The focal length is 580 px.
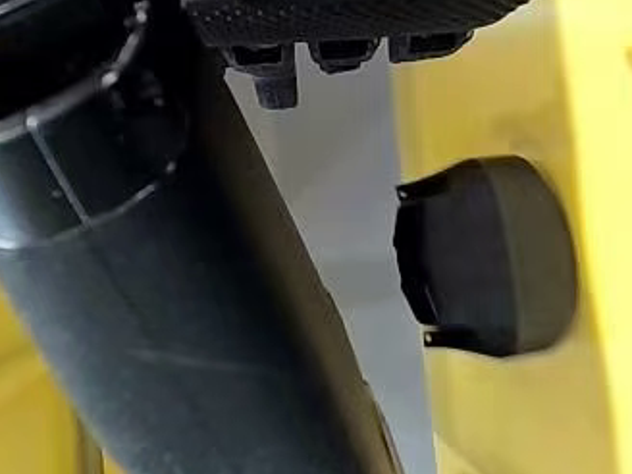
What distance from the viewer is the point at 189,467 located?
2.47 inches

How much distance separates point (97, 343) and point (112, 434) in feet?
0.039

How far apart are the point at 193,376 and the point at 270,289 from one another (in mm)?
11

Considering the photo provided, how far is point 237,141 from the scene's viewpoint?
0.194 ft

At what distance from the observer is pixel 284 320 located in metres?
0.060

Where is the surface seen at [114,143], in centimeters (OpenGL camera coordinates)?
(-1.7, 0.8, -4.9)

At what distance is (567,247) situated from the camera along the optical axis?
0.354m

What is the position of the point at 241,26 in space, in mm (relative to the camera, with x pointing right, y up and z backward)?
(-10, 27, -73)

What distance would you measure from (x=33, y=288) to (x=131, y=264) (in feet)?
0.034

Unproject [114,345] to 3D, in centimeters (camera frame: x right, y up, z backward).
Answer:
(-2.0, -1.0, -5.6)

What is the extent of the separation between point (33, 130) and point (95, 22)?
1.3cm

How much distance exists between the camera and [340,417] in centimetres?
6.6

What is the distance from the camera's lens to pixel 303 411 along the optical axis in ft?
0.206

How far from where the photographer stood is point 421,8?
7.1cm

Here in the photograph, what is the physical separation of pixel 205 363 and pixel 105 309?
11 millimetres

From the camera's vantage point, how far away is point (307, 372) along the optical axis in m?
0.062

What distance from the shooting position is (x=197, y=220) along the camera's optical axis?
5.4 centimetres
